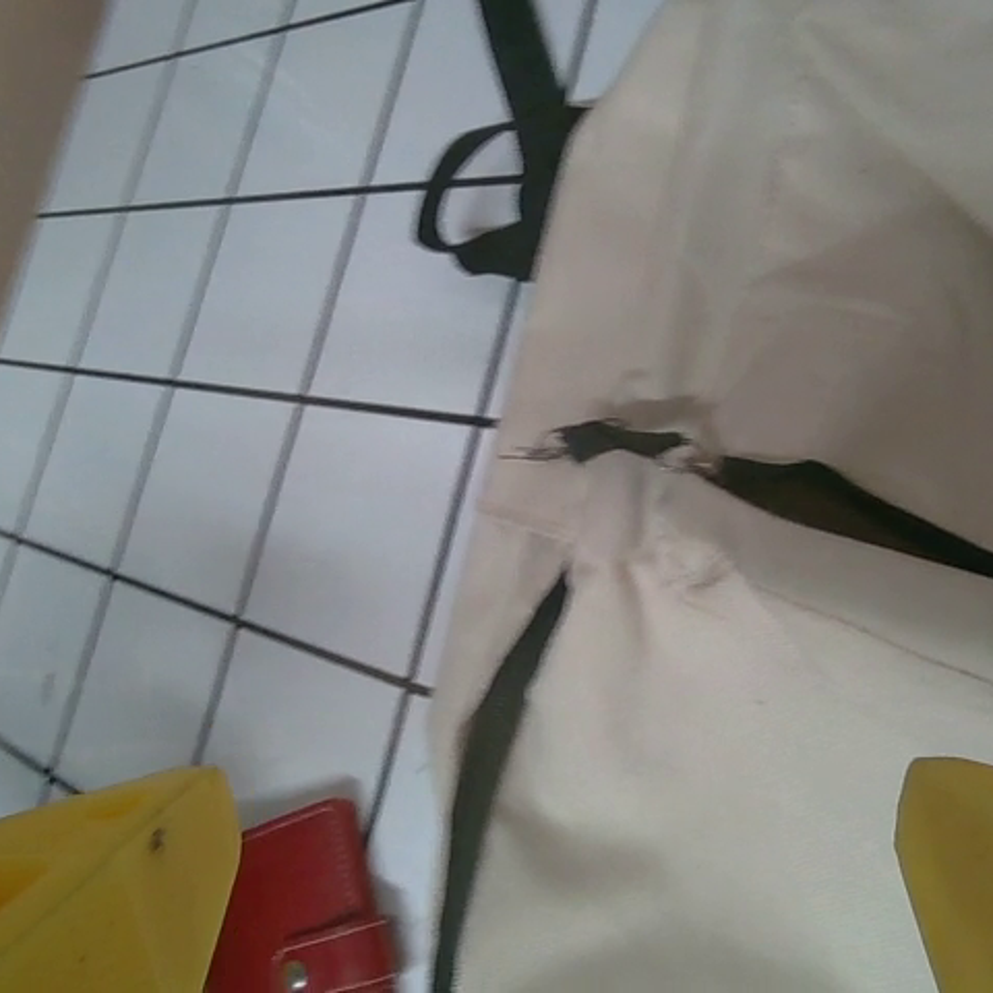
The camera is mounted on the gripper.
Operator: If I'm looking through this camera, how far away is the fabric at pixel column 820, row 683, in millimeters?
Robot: 190 millimeters.
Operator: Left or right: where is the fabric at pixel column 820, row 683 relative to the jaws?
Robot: Right.
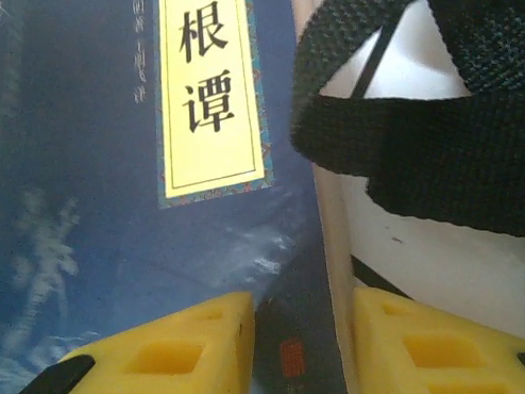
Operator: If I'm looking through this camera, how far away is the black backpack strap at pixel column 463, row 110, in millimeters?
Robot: 78 millimeters.
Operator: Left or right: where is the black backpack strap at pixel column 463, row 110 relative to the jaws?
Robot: Right.
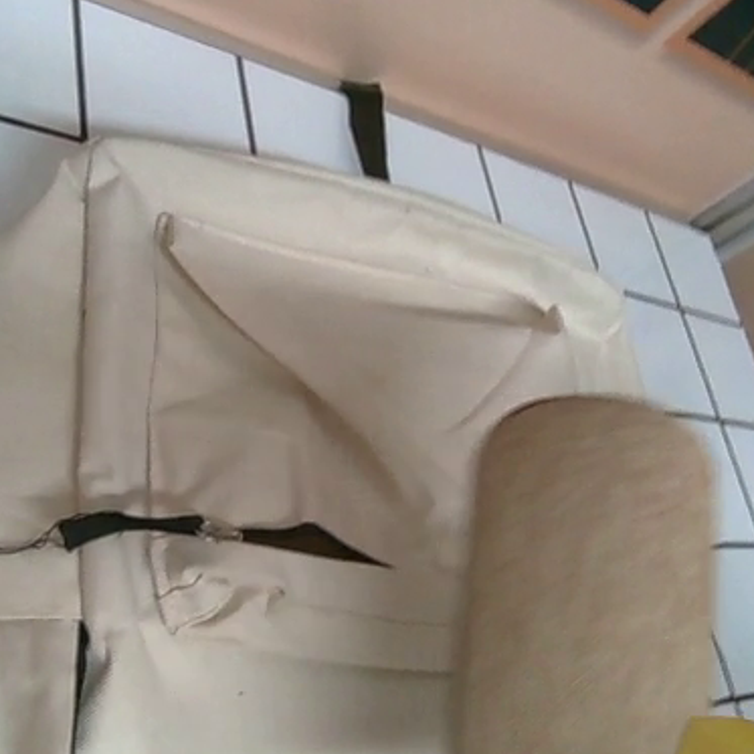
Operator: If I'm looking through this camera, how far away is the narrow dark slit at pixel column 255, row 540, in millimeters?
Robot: 298 millimeters.
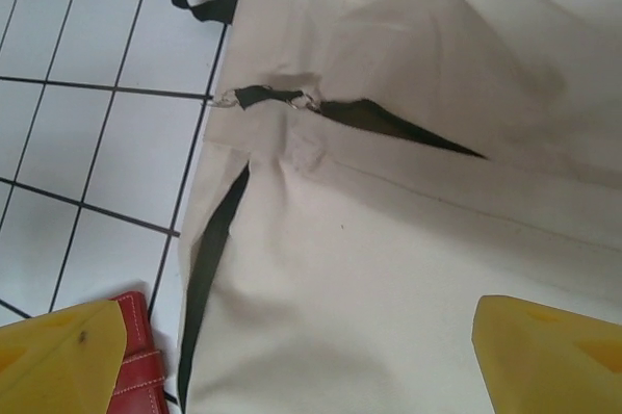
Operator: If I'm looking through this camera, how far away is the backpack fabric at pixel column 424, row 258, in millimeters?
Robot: 181 millimeters.
